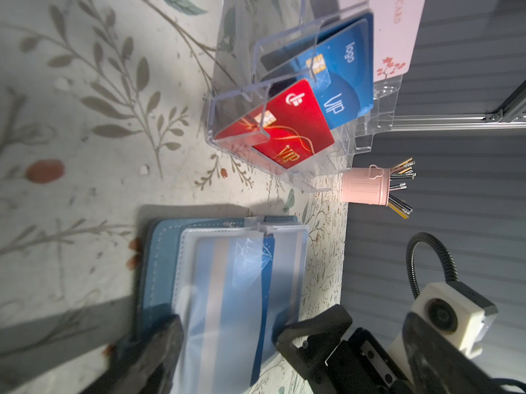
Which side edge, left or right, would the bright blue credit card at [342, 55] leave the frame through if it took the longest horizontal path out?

left

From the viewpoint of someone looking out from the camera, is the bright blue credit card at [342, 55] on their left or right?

right

